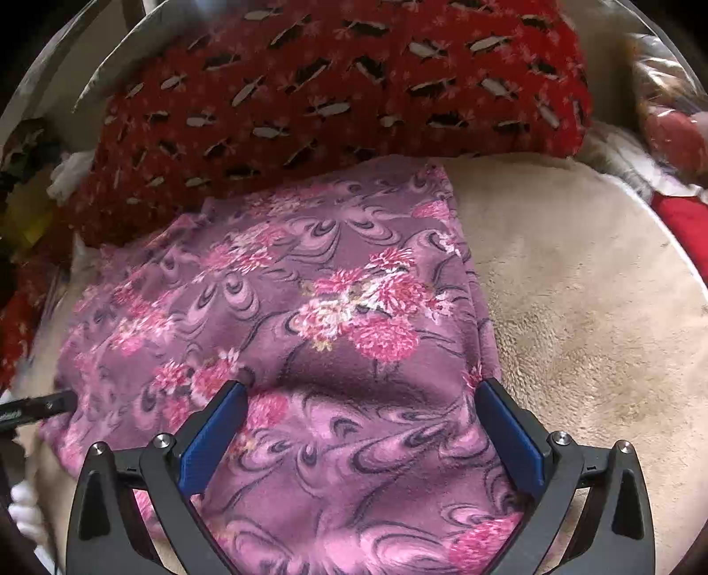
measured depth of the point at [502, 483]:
0.067 metres.
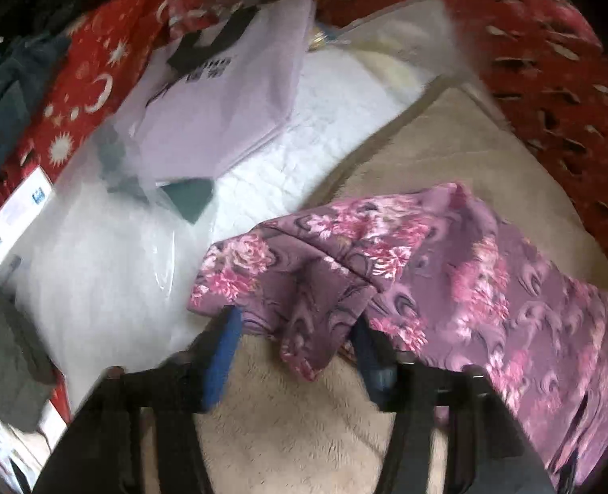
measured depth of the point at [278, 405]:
0.124 metres.
